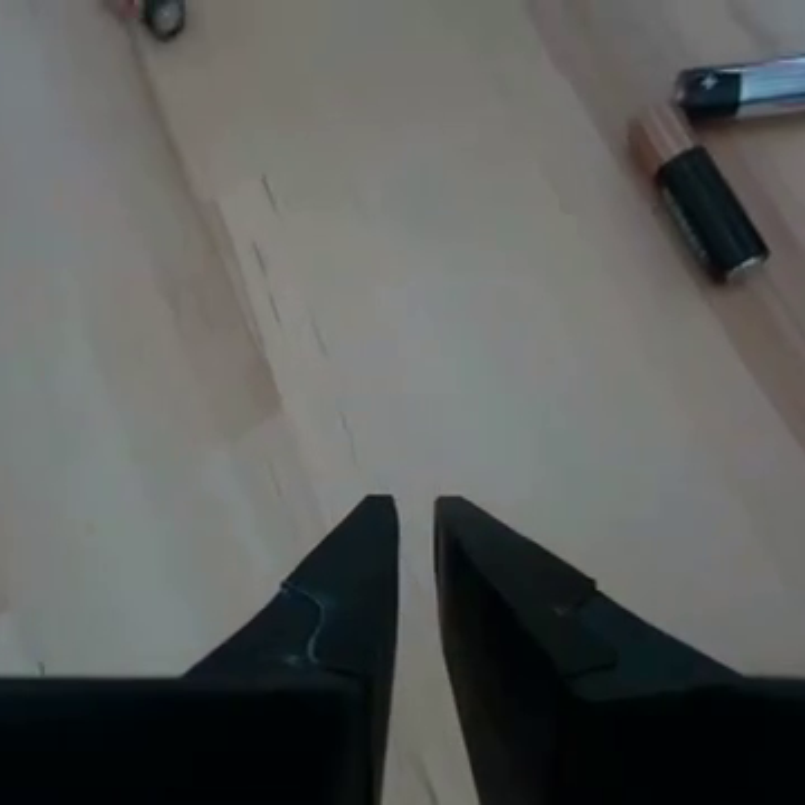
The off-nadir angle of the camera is 17°.
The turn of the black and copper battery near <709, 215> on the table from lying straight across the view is 69°.
